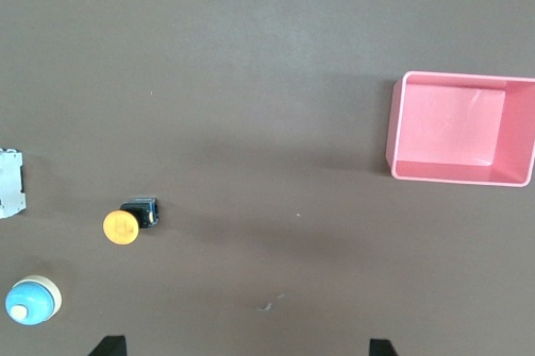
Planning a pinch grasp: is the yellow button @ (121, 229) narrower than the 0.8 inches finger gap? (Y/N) N
